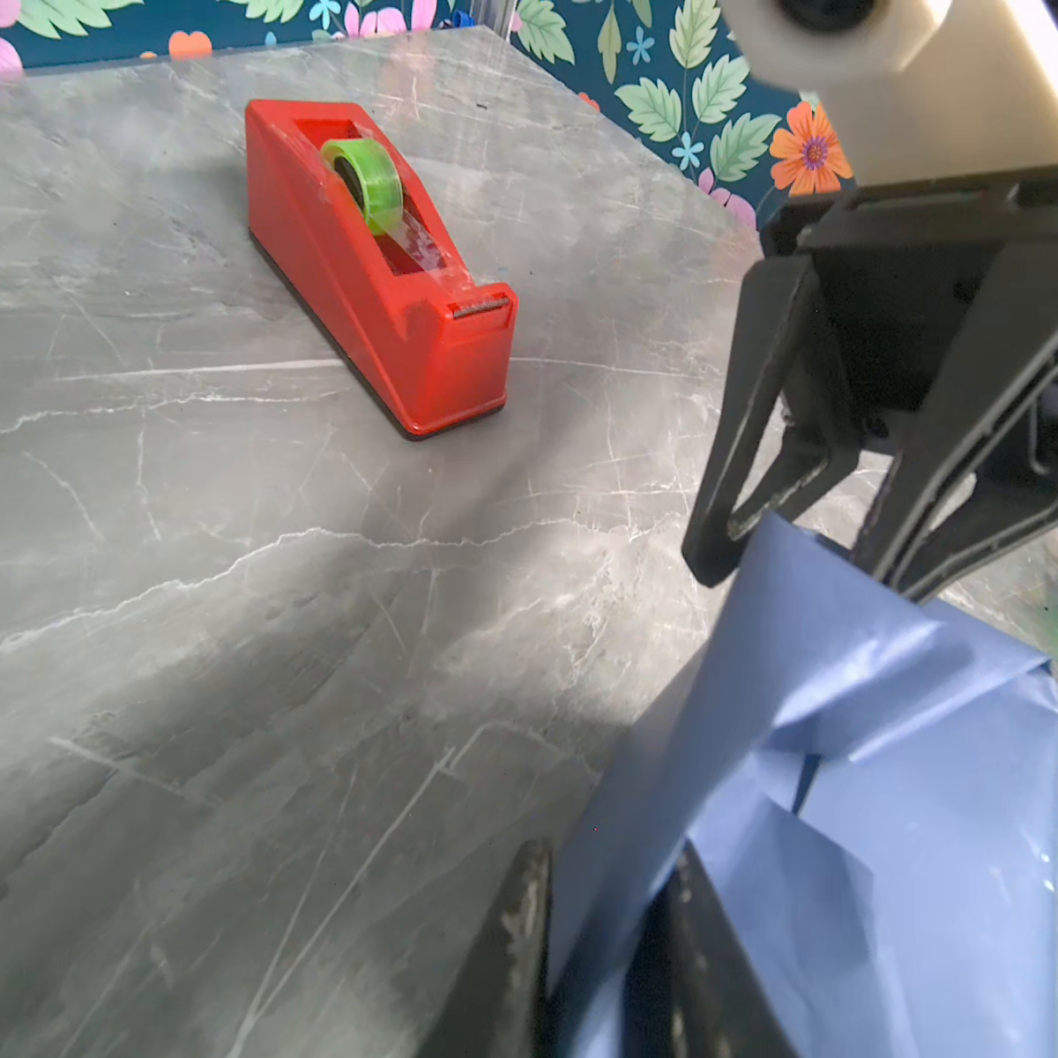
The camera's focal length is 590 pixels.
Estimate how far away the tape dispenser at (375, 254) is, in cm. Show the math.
True span ≈ 7.9 cm
Opposite edges: (307, 306), (436, 209)
Apparent span = √((436 − 307)² + (306 − 209)²) = 161 px
Depth = focal length × true span / apparent span = 590 × 7.9 / 161 = 29.0 cm
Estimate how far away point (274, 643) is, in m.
0.219
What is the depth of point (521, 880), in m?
0.082
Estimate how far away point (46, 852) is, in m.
0.166
